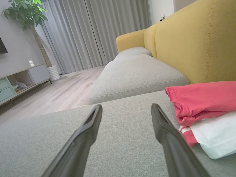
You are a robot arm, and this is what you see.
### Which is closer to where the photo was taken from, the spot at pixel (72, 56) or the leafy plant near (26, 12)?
The leafy plant near (26, 12).

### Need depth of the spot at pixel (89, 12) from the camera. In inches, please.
132.1 in.

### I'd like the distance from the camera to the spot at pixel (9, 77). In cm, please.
234.0 cm.

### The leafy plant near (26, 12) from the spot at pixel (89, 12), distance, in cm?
140.8 cm.

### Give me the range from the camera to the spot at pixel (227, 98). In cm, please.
19.5 cm.

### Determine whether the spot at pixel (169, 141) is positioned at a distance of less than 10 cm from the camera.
Yes.

